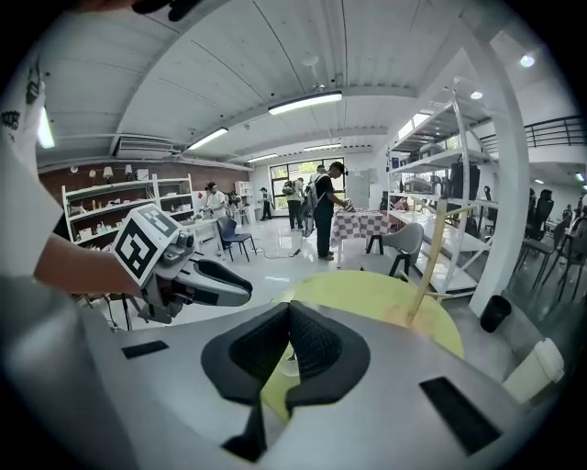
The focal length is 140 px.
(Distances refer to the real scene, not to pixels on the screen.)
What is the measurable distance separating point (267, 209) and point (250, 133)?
8.685 feet

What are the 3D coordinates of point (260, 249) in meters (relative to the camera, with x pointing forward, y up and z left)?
(2.849, -0.365, 0.694)

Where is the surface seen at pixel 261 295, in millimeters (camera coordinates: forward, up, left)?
(1547, -755, 372)

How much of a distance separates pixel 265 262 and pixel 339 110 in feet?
11.441

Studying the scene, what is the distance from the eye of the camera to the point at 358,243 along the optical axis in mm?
2708

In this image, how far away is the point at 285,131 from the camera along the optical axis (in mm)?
3339

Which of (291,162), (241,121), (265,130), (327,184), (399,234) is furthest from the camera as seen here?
(291,162)

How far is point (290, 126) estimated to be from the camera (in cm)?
305.0

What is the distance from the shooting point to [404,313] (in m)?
0.313

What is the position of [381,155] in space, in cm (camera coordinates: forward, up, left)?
(424.8, 282.9, -326.3)

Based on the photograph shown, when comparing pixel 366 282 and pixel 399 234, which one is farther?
pixel 399 234

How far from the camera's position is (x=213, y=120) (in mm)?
2181

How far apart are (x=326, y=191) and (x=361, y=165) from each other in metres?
4.004

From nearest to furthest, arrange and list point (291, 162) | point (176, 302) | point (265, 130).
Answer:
point (176, 302) < point (265, 130) < point (291, 162)

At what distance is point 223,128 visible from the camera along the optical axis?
2.125m

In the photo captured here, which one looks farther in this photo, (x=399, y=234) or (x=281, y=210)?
(x=281, y=210)

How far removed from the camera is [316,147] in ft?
12.630

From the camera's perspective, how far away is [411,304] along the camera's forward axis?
1.120ft

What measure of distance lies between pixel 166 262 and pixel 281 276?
6.101 feet

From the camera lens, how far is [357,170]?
468.8cm

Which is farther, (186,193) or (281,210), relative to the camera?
(281,210)

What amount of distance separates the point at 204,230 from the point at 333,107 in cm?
354.1

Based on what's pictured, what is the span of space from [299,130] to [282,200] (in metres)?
2.404
